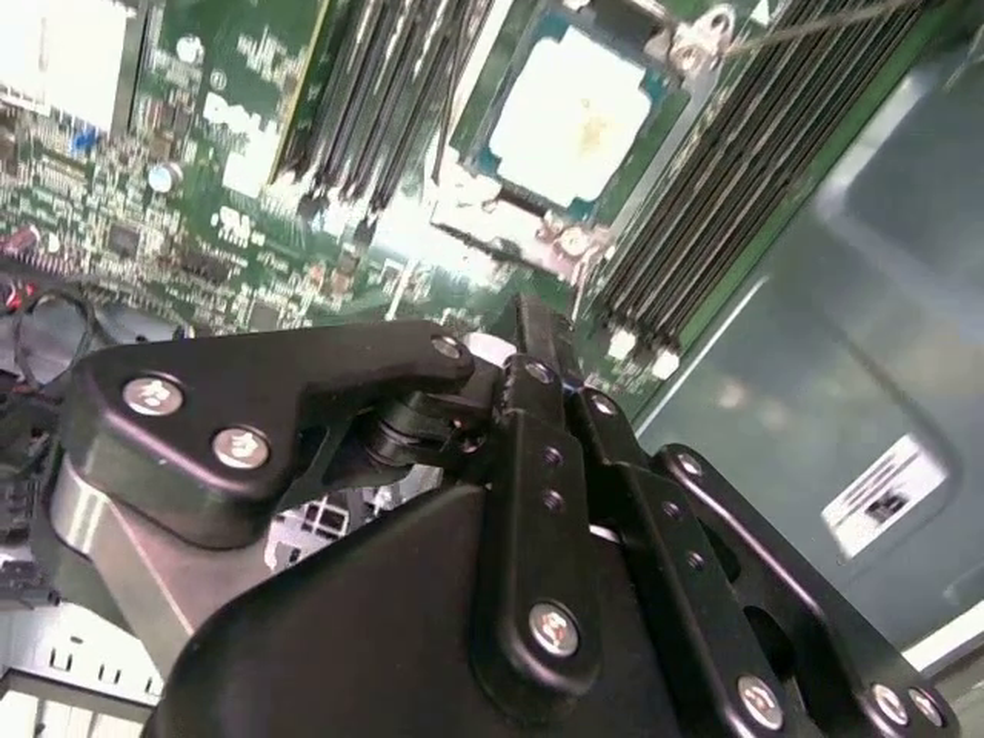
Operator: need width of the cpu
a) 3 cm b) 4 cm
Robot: b
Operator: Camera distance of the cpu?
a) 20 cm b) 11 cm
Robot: a
